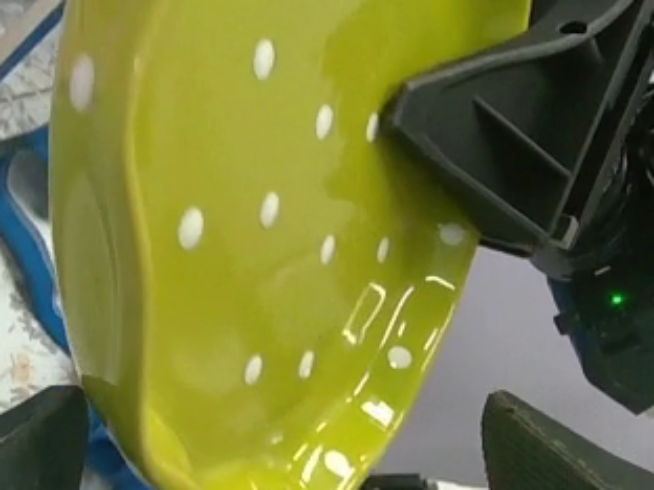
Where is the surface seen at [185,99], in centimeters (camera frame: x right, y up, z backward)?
(-2.3, 2.4, -13.6)

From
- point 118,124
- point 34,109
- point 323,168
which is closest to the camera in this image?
point 118,124

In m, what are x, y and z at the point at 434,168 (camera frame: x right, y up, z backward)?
(0.028, 0.020, -0.222)

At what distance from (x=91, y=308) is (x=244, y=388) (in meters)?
0.072

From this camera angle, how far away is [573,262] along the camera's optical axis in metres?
0.355

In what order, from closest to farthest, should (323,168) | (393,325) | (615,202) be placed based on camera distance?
(323,168) < (393,325) < (615,202)

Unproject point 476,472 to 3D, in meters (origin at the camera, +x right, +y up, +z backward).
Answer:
(0.149, -0.227, -0.814)

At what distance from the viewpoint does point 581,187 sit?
0.266 metres

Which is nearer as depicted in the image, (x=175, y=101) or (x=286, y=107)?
(x=175, y=101)

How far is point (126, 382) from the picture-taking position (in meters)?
0.113

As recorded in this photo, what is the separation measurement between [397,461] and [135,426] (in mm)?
754

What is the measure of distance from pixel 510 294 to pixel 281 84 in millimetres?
645

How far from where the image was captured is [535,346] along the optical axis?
30.58 inches

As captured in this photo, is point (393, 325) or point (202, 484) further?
point (393, 325)

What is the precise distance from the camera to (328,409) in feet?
0.738

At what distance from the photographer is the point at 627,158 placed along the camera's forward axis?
0.332 meters

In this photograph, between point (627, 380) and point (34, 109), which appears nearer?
point (627, 380)

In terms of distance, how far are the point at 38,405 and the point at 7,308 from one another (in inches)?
17.11

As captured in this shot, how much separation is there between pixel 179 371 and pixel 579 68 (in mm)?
163

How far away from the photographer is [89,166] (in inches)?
4.13

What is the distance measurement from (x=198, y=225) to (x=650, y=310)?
0.270 m

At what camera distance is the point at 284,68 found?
16.1cm

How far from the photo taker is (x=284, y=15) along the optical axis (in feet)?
0.512
